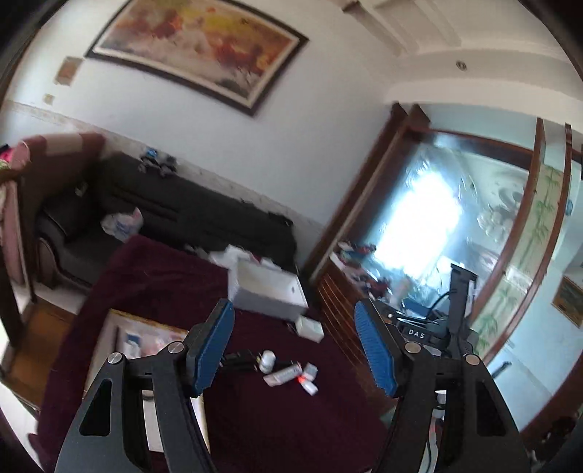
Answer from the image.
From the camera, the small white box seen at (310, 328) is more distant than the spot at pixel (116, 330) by 44 cm.
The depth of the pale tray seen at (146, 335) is 41 cm.
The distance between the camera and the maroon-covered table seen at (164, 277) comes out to 65 cm.
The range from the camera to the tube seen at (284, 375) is 55 cm.
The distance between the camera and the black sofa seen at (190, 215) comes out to 150 cm.
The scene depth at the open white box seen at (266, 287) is 91 cm.
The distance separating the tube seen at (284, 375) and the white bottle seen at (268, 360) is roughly 7 cm.
